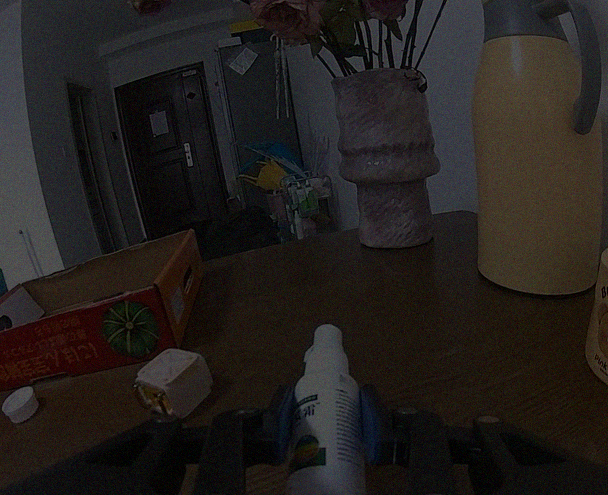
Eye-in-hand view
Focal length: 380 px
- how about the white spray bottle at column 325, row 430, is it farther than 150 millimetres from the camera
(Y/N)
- N.
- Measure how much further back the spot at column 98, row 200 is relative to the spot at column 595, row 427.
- The spot at column 98, row 200 is farther by 3340 millimetres.
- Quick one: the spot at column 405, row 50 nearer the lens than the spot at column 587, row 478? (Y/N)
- N.
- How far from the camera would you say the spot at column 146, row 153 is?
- Roughly 4407 millimetres from the viewpoint.
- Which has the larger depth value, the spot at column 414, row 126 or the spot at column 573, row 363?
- The spot at column 414, row 126 is further.
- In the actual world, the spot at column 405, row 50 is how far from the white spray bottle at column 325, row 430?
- About 457 millimetres.
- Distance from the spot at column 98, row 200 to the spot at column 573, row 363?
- Straight line: 4076 millimetres.
